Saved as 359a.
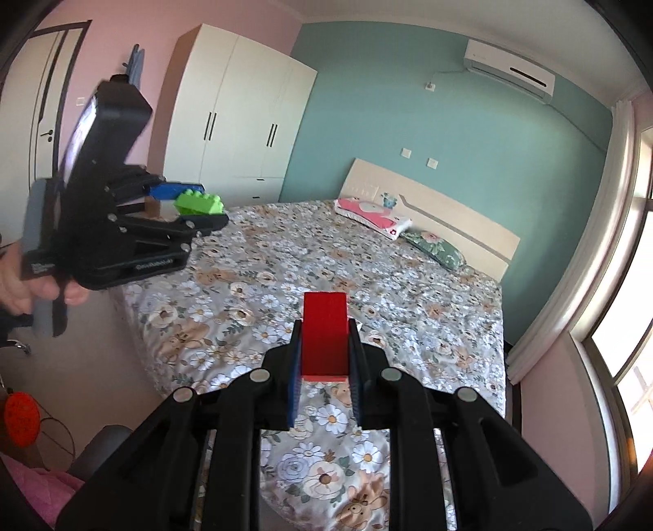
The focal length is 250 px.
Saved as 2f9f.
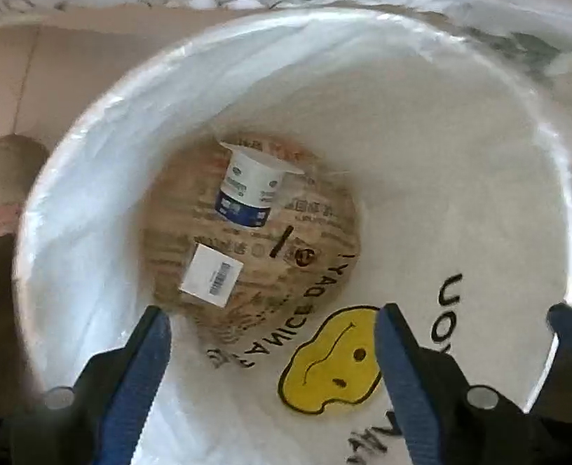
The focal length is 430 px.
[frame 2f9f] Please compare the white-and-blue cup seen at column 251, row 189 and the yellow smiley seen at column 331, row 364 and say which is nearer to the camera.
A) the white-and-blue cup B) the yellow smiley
B
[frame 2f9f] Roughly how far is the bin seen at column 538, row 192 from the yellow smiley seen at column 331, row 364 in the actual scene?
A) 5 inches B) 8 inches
B
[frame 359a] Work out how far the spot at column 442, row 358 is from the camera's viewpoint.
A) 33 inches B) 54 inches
A
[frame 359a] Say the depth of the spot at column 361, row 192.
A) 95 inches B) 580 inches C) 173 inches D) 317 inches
A
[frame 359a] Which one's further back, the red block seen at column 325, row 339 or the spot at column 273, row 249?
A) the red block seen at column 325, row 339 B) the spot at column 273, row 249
B
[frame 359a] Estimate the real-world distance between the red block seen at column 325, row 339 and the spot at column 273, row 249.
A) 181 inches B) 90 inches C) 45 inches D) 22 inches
C
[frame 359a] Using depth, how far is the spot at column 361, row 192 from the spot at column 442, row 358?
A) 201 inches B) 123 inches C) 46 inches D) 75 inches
D
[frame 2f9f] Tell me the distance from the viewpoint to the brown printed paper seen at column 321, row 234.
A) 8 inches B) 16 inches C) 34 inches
B
